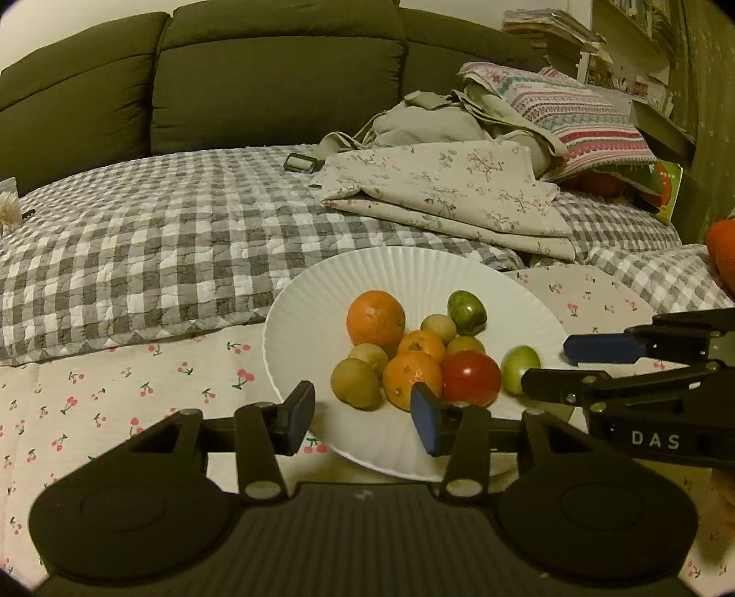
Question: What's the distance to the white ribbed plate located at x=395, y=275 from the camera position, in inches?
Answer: 11.2 inches

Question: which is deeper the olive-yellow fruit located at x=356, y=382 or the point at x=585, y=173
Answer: the point at x=585, y=173

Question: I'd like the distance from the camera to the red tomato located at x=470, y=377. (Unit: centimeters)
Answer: 18.8 centimeters

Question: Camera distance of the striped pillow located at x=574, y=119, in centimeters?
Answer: 44.4 centimeters

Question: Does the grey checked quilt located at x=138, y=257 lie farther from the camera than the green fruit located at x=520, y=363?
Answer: yes

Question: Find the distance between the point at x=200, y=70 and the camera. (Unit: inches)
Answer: 21.4 inches

